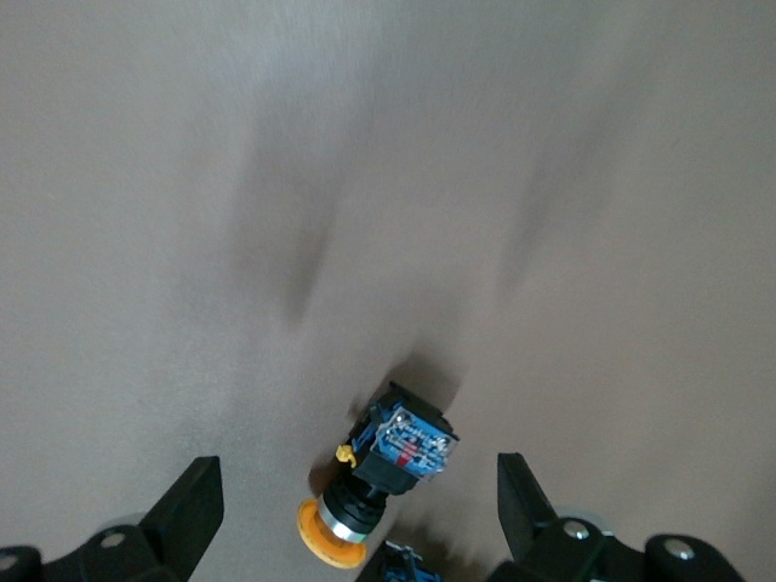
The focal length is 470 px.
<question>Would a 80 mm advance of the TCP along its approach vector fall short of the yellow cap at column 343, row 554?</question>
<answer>Nope</answer>
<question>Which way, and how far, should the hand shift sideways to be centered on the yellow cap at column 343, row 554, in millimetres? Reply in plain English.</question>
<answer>Probably 10 mm to the left.</answer>
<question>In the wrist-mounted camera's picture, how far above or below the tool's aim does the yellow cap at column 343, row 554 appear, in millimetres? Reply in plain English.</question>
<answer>Nudge it 60 mm down.</answer>
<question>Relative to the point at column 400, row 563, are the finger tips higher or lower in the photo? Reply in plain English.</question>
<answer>In the photo, the finger tips appear higher than the point at column 400, row 563.</answer>
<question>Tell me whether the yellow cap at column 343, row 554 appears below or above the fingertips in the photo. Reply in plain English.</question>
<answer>The yellow cap at column 343, row 554 appears below the fingertips in the photo.</answer>
